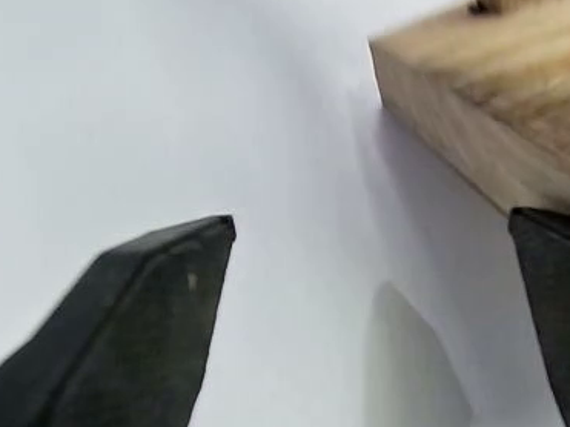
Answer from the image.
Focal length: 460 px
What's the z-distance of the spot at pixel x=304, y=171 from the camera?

about 172 millimeters

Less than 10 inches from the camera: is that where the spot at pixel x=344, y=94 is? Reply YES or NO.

YES

